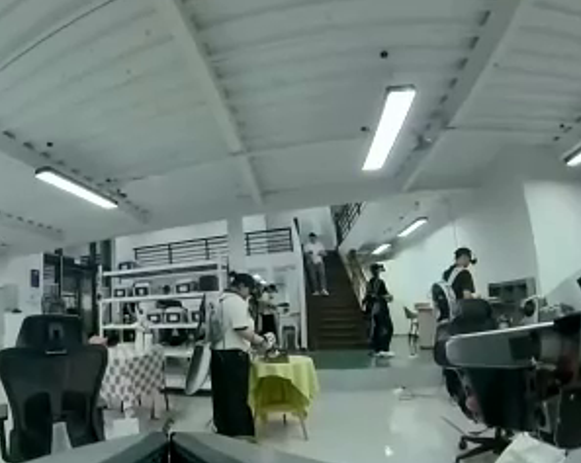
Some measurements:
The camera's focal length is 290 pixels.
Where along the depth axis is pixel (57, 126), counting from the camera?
2.08 m
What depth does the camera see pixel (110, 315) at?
3.69 m
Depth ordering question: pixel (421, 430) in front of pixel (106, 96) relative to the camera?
No
